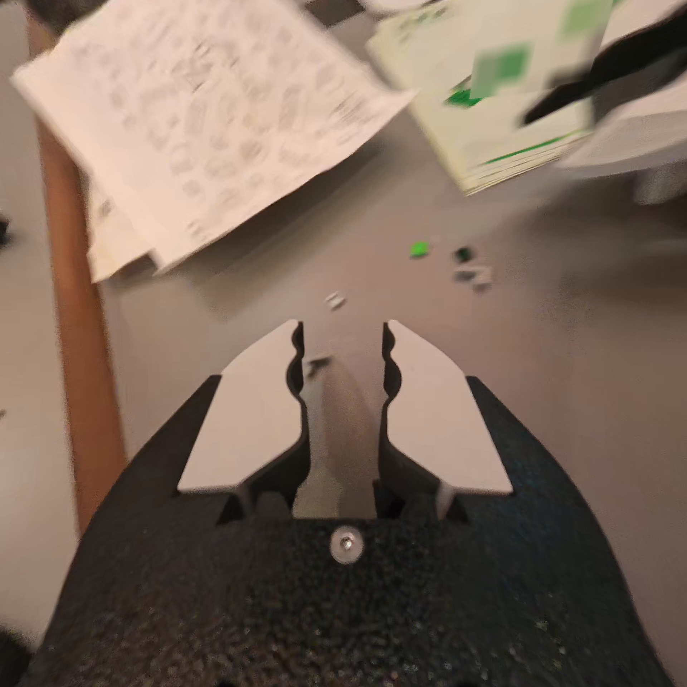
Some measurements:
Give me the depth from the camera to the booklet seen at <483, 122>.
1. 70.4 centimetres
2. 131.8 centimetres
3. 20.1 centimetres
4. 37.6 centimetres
3
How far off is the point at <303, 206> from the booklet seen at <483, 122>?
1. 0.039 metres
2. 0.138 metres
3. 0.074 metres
2
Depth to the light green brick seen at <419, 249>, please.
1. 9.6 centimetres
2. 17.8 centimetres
2
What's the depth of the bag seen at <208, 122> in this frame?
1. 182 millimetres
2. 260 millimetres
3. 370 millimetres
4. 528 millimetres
1
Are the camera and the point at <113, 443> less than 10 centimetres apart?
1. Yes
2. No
2
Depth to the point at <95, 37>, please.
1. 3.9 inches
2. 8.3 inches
2
